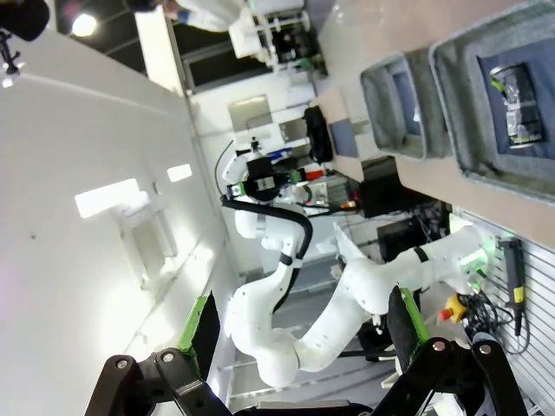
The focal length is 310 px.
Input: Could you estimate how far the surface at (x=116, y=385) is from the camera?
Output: 0.083m
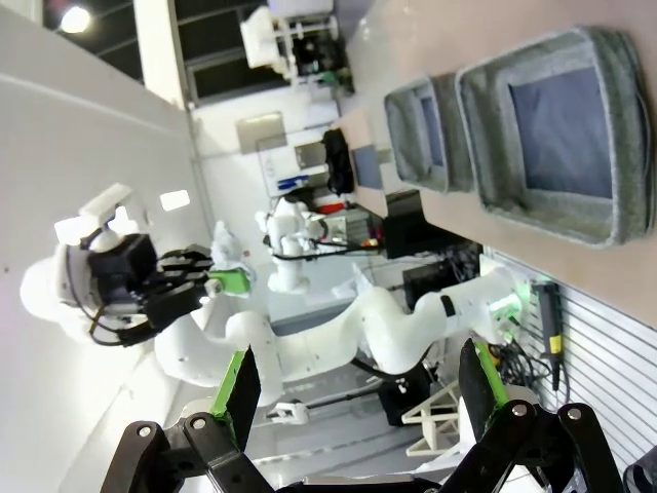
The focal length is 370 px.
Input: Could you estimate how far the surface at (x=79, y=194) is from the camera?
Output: 2.202m
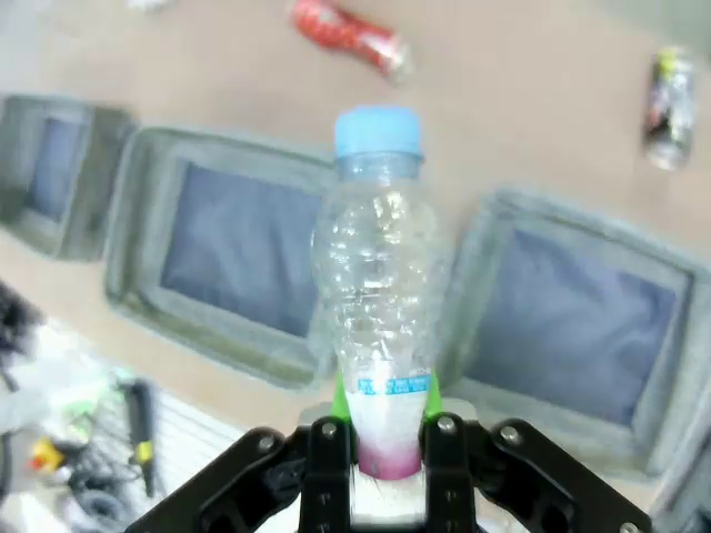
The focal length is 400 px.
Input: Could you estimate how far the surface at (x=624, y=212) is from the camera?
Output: 0.362m
